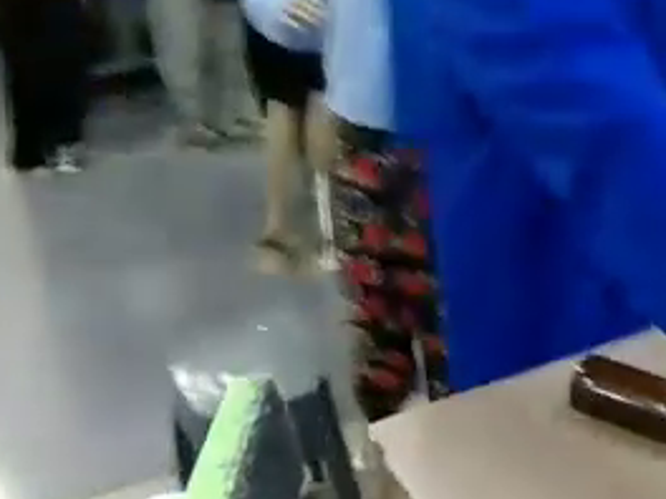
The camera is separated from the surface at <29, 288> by 276 cm.
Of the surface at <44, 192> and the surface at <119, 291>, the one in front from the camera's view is the surface at <119, 291>.
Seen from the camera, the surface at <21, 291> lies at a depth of 275 cm.
